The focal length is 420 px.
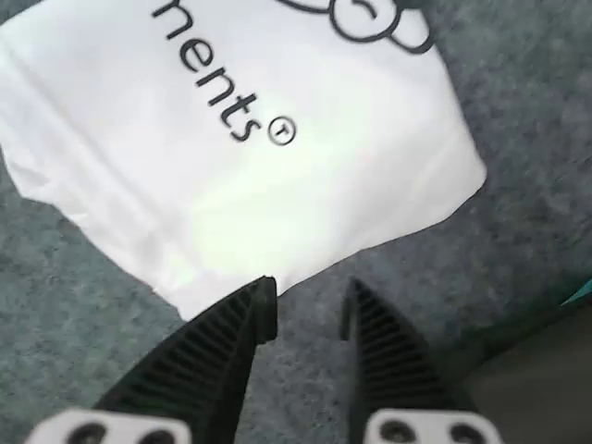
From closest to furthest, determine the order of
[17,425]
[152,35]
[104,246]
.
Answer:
[152,35] → [104,246] → [17,425]

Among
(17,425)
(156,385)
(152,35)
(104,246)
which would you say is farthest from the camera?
(17,425)

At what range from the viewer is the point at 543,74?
19.6 cm

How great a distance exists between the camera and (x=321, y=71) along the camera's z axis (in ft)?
0.611

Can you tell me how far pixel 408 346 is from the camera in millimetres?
99

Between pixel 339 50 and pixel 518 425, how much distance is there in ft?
0.635

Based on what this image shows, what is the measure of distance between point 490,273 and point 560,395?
6.4 centimetres

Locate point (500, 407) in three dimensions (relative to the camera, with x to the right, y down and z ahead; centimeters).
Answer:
(9.2, 8.7, 19.8)

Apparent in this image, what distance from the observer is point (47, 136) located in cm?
18.3

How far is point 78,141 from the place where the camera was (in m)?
0.185

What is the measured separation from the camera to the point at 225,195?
19.8 centimetres

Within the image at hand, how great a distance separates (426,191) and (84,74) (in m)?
0.164

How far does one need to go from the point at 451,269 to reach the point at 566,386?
73mm

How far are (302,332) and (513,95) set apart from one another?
15.9 cm

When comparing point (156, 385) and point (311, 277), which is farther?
point (311, 277)

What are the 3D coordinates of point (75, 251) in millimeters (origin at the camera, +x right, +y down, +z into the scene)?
(-113, 14, 206)

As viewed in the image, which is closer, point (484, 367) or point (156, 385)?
point (156, 385)

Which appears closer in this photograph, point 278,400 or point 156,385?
point 156,385

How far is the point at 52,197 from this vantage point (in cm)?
19.3

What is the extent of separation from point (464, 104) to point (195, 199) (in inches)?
5.31

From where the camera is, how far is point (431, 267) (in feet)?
0.727

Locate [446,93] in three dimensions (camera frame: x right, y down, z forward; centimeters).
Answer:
(6.5, -6.0, 19.4)

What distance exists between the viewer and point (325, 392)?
243 mm
